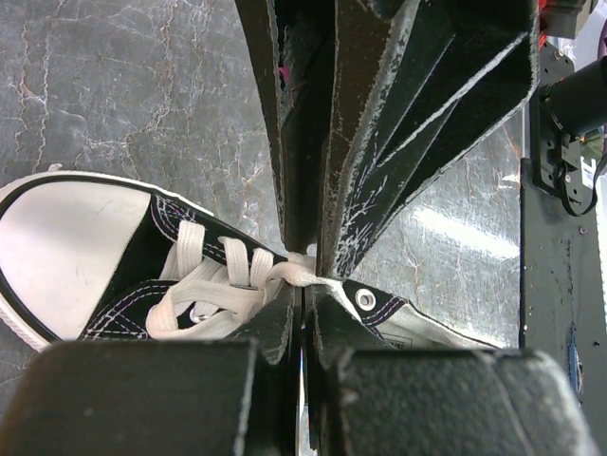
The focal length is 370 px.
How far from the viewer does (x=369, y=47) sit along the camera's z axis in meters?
0.069

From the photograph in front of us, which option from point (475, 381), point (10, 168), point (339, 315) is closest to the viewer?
point (475, 381)

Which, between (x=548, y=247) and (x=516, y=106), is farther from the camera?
(x=548, y=247)

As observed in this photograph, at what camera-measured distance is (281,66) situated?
0.295 feet

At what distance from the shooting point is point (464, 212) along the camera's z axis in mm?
317

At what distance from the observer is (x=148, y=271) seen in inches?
6.09

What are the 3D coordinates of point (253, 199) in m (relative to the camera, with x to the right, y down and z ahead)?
(-0.035, -0.019, 0.234)

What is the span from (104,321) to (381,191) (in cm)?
12.1

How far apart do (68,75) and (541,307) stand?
1.293 feet

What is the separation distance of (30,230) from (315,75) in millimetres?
125

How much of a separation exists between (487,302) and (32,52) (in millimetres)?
349

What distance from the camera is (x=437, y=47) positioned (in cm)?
8.7

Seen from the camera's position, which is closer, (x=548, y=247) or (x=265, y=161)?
(x=265, y=161)

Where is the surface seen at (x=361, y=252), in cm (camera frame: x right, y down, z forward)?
(1.6, 0.7, 11.4)

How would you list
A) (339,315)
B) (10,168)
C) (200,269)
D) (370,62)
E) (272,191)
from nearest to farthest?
(370,62) < (339,315) < (200,269) < (10,168) < (272,191)

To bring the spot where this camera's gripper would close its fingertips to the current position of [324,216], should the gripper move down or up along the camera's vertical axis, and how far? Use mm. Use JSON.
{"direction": "up", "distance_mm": 22}

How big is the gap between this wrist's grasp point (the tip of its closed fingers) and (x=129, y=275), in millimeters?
72

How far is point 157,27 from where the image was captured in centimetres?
23.4

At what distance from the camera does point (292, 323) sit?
9.2cm

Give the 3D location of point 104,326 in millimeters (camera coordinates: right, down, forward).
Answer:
(-82, 39, 147)

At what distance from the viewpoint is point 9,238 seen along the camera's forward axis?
139mm

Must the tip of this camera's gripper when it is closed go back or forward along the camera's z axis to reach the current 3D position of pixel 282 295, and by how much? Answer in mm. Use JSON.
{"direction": "back", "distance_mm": 38}

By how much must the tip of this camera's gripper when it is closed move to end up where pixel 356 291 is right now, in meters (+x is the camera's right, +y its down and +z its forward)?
(0.023, 0.009, 0.019)

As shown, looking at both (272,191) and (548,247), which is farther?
(548,247)

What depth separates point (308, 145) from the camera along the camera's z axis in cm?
10.5

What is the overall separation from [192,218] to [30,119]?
103 millimetres

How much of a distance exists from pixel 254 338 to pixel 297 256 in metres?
0.049
